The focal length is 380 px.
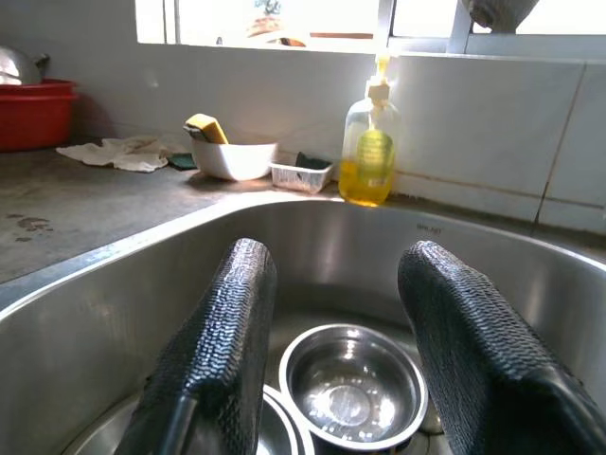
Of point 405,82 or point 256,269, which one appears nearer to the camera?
point 256,269

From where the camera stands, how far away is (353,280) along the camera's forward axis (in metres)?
0.535

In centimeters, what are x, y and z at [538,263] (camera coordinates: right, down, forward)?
(26.2, 4.5, 42.9)

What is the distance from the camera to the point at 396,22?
1.900 ft

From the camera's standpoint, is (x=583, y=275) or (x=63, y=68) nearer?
(x=583, y=275)

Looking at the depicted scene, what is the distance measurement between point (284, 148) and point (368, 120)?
0.586 feet

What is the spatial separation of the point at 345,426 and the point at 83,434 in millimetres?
257

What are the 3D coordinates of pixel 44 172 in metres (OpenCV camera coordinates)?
(-0.369, -0.072, 0.545)

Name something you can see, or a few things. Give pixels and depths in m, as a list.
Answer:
- small bowl (352,384): 0.475 m

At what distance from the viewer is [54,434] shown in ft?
0.913

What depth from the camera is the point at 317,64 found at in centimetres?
55.6

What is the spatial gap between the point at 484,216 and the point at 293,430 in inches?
13.85

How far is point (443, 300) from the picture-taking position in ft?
0.250

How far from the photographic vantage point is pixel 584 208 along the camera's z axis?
0.461 metres

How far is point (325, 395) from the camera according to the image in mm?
454

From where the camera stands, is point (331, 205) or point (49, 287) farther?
point (331, 205)

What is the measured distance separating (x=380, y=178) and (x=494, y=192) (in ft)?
0.495

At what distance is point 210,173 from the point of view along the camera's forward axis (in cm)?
56.1
